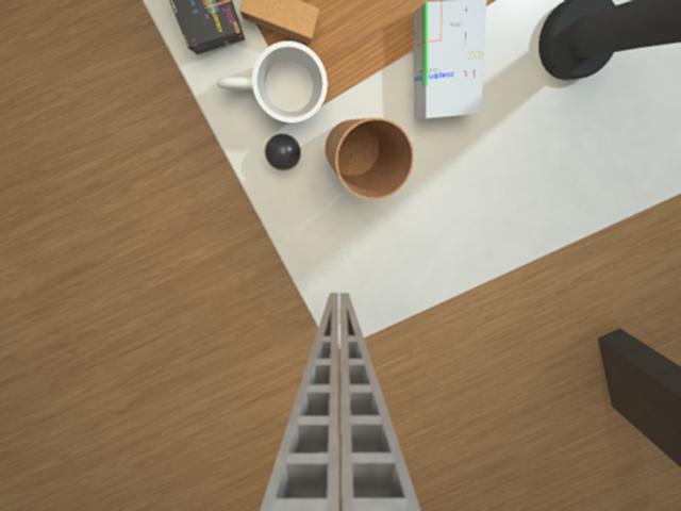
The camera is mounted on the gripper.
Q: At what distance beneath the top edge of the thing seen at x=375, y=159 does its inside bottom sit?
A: 124 mm.
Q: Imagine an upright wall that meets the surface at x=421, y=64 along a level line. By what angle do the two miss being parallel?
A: 2°.
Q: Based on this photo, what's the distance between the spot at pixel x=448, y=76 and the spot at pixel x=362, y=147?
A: 122 mm.
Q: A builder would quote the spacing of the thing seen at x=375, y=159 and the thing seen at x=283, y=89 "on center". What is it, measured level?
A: 101 mm.
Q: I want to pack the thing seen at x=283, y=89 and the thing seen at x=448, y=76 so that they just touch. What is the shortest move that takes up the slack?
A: 110 mm.
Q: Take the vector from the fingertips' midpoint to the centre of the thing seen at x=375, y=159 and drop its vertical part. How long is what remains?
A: 74 mm.
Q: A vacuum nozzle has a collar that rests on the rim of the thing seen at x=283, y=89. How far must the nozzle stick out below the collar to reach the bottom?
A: 55 mm.
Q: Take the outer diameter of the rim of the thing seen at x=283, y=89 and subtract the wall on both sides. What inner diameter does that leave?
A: 65 mm.
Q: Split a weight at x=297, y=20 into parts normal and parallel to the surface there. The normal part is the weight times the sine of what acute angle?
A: 90°.
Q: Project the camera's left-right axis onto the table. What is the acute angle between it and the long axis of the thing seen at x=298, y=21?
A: 18°.
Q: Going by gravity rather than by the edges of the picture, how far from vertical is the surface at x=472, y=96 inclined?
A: 90°.
